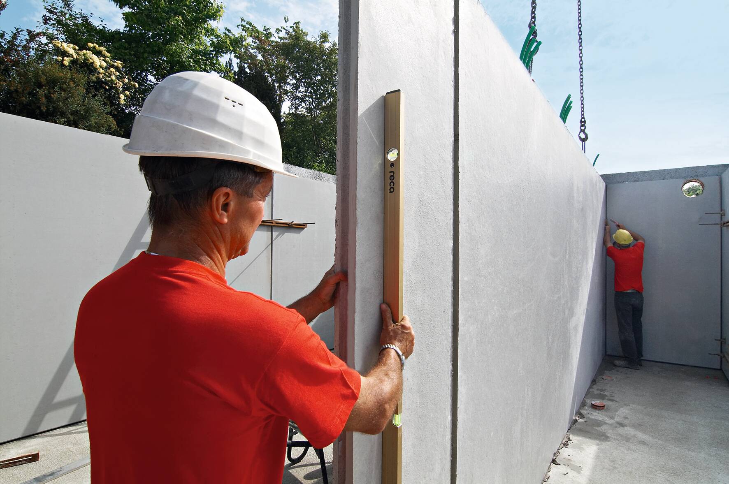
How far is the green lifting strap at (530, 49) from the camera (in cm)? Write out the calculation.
Edge pixels: (536, 29), (523, 64)
Real size ≈ 29.4 cm
Apparent size = sqrt((536 - 523)^2 + (64 - 29)^2) = 37 px
Focal length ≈ 400 px
Depth = focal length * real size / apparent size = 400 * 29.4 / 37 = 317.8 cm
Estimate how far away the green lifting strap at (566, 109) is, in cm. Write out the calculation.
Edge pixels: (571, 95), (561, 119)
Real size ≈ 31.5 cm
Apparent size = sqrt((571 - 561)^2 + (119 - 95)^2) = 26 px
Depth = focal length * real size / apparent size = 400 * 31.5 / 26 = 484.6 cm
